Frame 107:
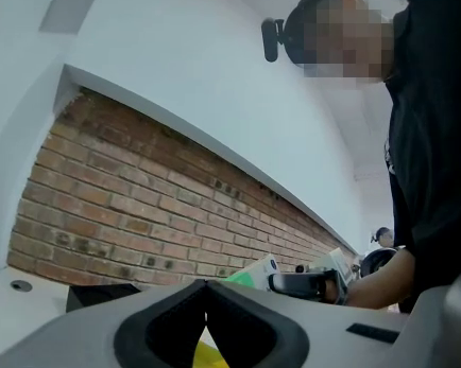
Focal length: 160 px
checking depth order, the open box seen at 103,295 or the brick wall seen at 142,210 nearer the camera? the open box
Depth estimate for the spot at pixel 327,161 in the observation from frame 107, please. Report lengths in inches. 64 inches
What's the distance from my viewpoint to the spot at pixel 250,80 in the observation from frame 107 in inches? 33 inches
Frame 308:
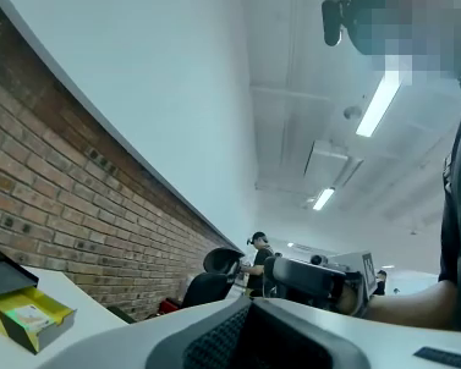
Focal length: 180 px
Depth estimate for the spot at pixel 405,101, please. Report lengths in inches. 65 inches
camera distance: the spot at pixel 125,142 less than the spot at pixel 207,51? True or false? true
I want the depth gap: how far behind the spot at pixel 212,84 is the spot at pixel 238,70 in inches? 17 inches
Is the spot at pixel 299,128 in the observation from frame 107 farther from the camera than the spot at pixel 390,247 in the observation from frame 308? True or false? false
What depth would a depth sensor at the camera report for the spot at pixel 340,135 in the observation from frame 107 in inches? 93 inches
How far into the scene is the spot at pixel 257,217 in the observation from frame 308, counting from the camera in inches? 200 inches
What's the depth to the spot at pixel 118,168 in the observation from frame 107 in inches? 20 inches
